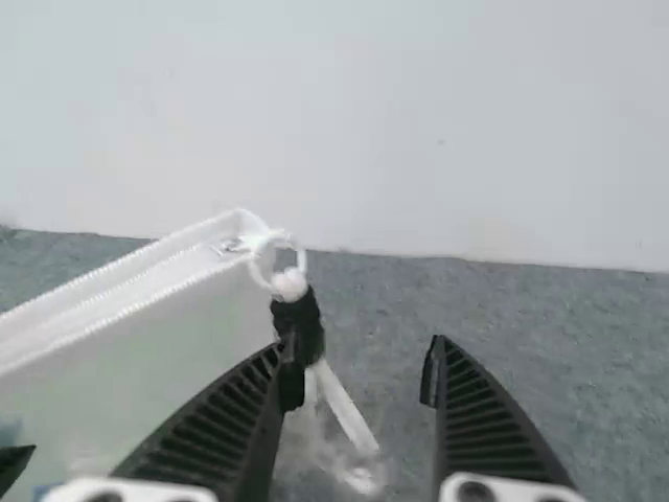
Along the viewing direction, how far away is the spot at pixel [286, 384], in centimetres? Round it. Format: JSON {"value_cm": 12}
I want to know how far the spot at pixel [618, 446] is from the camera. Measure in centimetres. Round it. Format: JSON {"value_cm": 33}
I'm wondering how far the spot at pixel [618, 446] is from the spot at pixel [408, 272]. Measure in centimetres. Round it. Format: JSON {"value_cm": 23}
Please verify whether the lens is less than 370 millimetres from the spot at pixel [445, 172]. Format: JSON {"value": false}
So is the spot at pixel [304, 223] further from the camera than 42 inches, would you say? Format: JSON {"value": false}
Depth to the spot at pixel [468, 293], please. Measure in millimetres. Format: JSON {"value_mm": 457}
